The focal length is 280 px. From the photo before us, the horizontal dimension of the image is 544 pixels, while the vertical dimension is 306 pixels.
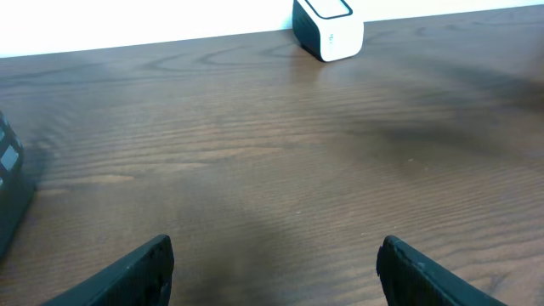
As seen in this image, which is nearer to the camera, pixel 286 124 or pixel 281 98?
pixel 286 124

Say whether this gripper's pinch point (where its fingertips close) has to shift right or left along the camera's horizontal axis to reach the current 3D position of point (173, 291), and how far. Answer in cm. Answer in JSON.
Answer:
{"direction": "left", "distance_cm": 7.3}

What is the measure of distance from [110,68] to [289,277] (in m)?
0.438

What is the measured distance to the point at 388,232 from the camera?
0.786ft

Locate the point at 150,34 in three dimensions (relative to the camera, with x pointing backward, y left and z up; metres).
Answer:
(-0.517, 0.233, 0.225)

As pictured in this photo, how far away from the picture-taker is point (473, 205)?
0.261 m

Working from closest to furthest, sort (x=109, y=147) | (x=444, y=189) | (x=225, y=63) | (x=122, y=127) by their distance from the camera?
(x=444, y=189), (x=109, y=147), (x=122, y=127), (x=225, y=63)

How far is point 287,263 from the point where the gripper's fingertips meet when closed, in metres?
0.136

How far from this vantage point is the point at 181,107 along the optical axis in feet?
1.226

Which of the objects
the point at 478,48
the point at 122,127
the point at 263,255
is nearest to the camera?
the point at 263,255

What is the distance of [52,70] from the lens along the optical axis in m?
0.447

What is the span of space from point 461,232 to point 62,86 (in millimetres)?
540

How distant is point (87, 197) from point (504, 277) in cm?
36.8

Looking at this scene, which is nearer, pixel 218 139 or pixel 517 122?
pixel 218 139

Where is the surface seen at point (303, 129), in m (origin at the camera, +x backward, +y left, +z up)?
(-0.341, -0.037, 0.030)

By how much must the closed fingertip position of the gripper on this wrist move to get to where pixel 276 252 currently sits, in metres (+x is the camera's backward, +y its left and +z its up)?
(-0.132, -0.003, -0.047)

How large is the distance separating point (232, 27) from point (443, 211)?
1.597 feet

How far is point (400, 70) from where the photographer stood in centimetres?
45.3

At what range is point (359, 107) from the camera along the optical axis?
376mm

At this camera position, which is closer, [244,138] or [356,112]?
[244,138]

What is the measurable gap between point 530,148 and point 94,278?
42.8 centimetres

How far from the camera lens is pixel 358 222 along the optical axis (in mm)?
247

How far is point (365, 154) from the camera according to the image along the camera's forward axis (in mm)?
310

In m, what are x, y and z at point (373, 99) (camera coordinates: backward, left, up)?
(-0.388, -0.141, 0.076)

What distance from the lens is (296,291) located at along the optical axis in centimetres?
20.4

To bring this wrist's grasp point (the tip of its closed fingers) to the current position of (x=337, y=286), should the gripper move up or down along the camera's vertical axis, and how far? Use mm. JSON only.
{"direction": "down", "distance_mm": 67}

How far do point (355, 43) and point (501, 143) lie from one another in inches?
10.20
